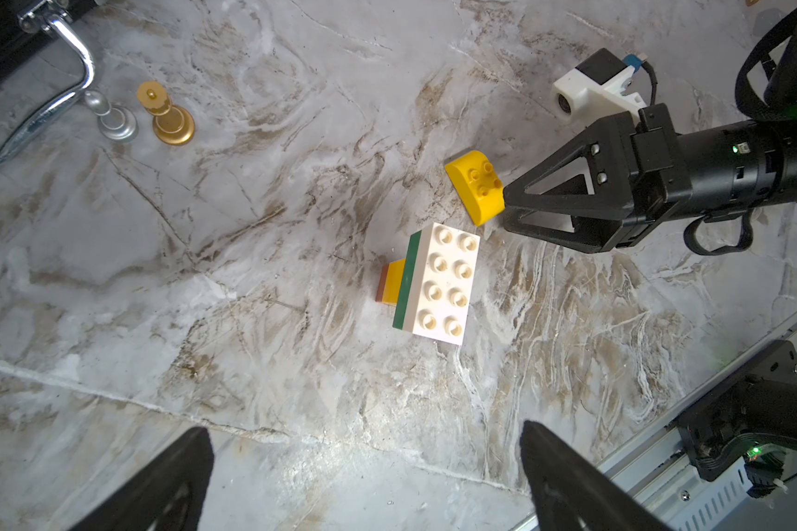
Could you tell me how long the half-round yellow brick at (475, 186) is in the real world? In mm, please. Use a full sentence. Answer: Along its longest axis, the half-round yellow brick at (475, 186) measures 61 mm.
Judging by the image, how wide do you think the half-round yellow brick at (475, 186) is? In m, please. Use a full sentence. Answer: The breadth of the half-round yellow brick at (475, 186) is about 0.039 m.
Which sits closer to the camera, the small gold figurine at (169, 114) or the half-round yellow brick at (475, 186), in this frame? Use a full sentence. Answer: Of the small gold figurine at (169, 114) and the half-round yellow brick at (475, 186), the lower depth value goes to the small gold figurine.
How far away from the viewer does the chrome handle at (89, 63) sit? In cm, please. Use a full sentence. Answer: The distance between the lens and the chrome handle at (89, 63) is 22.7 cm.
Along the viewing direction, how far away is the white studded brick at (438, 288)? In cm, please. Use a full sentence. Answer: The distance between the lens and the white studded brick at (438, 288) is 18.3 cm.
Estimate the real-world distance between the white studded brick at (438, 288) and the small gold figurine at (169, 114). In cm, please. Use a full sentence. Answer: The white studded brick at (438, 288) and the small gold figurine at (169, 114) are 21.9 cm apart.
